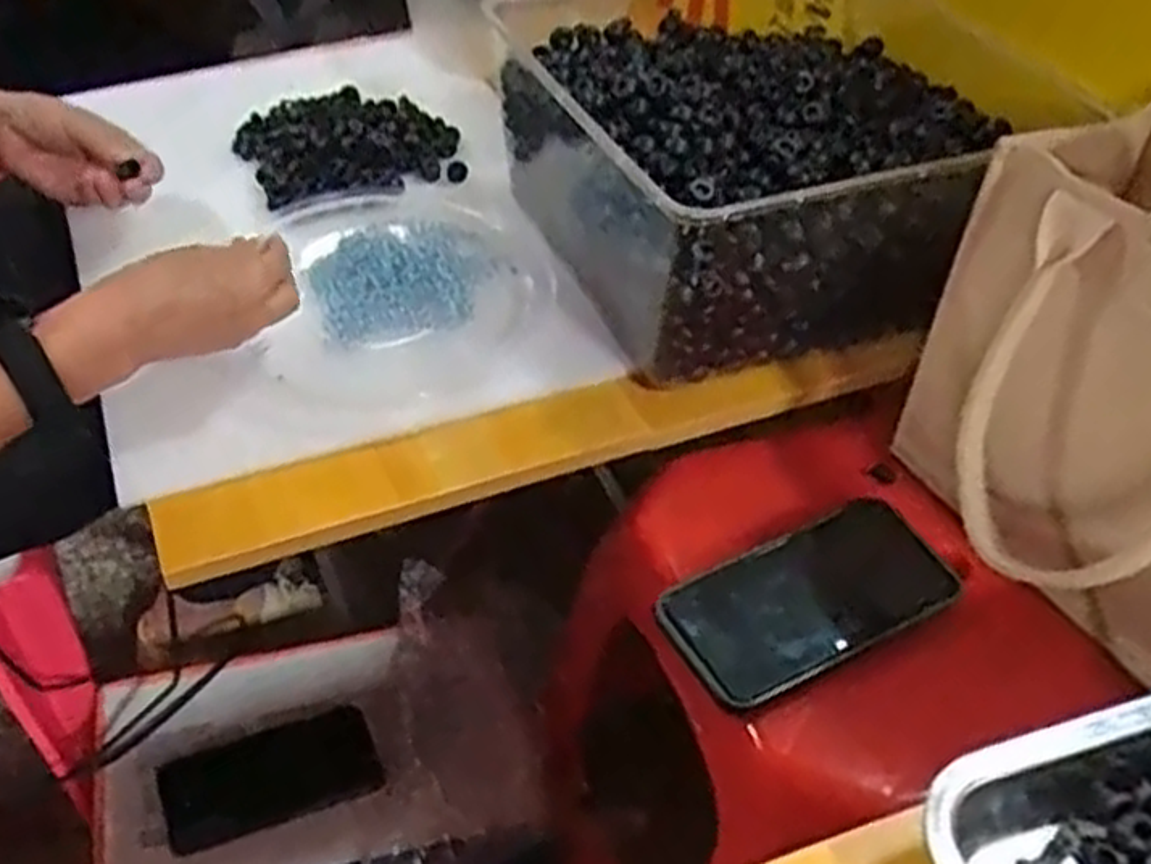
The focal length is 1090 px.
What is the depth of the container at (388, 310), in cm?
75.5
